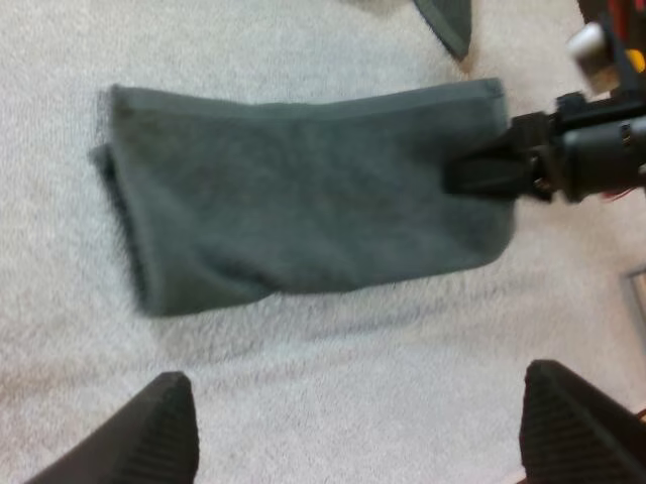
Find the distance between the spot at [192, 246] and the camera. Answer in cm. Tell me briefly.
Close to 38.1 centimeters.
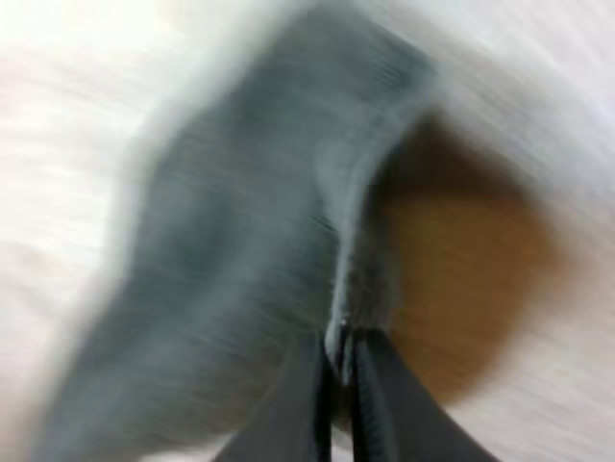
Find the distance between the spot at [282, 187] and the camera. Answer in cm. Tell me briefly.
Close to 28.8 centimeters.
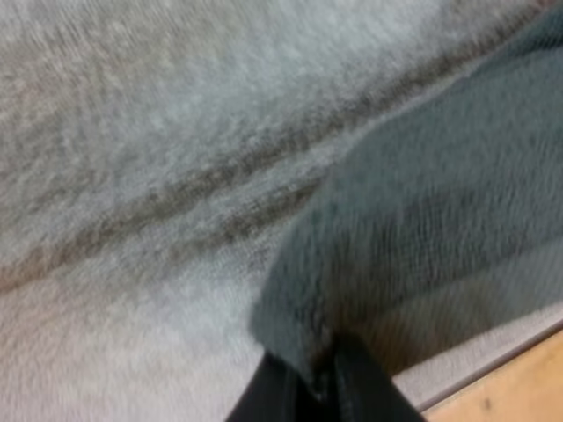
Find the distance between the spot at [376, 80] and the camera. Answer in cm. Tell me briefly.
Close to 27.1 centimeters.
